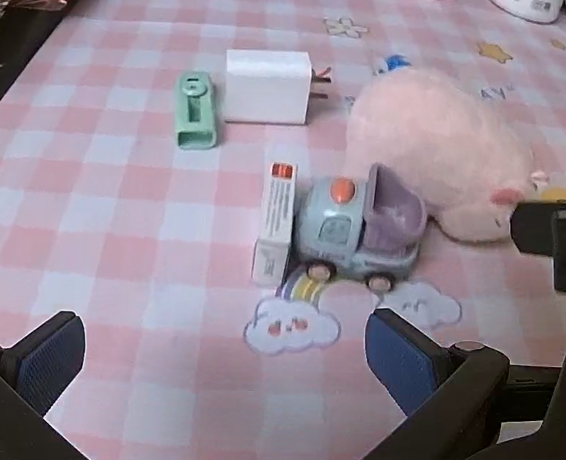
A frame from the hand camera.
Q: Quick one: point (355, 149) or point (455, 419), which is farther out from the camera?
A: point (355, 149)
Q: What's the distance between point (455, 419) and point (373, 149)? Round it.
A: around 0.20 m
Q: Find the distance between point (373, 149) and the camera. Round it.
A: around 0.26 m
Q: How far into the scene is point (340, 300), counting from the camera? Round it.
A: around 0.26 m
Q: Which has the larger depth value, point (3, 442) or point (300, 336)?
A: point (300, 336)
